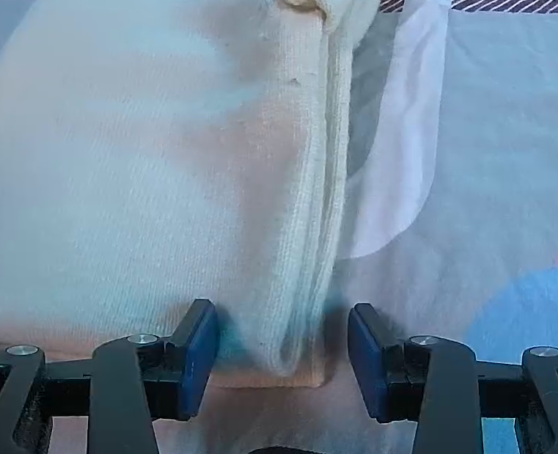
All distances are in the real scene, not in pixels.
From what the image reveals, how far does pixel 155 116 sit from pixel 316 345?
3.63 inches

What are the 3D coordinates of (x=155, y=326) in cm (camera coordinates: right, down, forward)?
(-3.3, 2.7, 14.3)

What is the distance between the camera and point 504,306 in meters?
0.137

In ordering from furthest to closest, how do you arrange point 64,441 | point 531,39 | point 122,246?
point 531,39
point 122,246
point 64,441

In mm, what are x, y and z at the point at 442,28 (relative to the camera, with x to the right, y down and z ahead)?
(67, -81, 206)

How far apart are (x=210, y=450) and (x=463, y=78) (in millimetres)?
151

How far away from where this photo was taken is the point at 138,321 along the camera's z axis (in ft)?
0.473

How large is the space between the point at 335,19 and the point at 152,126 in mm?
70

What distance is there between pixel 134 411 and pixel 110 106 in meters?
0.138

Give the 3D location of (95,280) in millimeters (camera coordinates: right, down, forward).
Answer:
(-55, 17, 156)

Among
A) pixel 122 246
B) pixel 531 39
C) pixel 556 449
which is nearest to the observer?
pixel 556 449

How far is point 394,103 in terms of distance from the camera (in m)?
0.188

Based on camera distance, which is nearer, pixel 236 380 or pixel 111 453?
pixel 111 453

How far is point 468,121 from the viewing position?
0.175 metres

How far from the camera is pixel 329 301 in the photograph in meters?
0.151

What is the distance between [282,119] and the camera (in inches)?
6.09

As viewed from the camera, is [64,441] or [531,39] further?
[531,39]

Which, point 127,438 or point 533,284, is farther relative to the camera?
point 533,284

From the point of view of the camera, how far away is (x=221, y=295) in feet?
0.478

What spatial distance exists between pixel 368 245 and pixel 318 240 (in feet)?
0.057

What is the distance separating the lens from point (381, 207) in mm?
165

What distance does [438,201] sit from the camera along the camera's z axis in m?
0.161

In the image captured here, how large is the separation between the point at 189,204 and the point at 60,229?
0.152 ft
